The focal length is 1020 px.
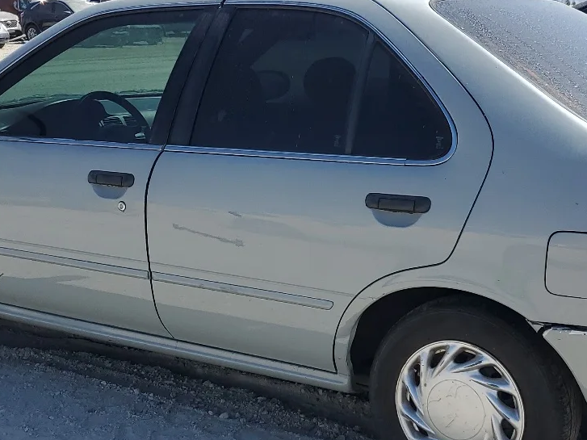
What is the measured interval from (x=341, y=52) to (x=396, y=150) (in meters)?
0.46

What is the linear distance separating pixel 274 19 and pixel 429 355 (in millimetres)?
1384

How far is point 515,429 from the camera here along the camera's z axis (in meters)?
3.22

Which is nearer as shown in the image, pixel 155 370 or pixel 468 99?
pixel 468 99

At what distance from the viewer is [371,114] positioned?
3460 millimetres

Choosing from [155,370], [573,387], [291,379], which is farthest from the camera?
[155,370]

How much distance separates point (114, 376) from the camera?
4607 mm

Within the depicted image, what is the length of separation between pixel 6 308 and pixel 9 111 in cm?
86

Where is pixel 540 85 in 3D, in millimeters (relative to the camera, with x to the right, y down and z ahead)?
(788, -430, 3238)

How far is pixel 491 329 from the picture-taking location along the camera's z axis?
3158 mm

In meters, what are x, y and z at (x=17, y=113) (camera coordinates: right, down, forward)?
(-1.18, -0.45, 4.46)

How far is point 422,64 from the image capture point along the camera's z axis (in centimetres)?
336

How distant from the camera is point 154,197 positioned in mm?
3860

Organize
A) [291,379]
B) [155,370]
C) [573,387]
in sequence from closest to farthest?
[573,387], [291,379], [155,370]

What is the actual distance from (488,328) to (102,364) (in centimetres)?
223

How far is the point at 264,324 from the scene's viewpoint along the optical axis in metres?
3.71

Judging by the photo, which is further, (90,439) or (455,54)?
(90,439)

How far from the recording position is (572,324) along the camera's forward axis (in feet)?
9.90

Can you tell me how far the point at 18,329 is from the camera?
5339 millimetres

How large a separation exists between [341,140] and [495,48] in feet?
1.95

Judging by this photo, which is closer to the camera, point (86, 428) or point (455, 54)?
point (455, 54)

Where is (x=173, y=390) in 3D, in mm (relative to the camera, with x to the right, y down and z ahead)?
(-523, 743, 4428)

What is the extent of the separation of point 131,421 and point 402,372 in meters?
1.30
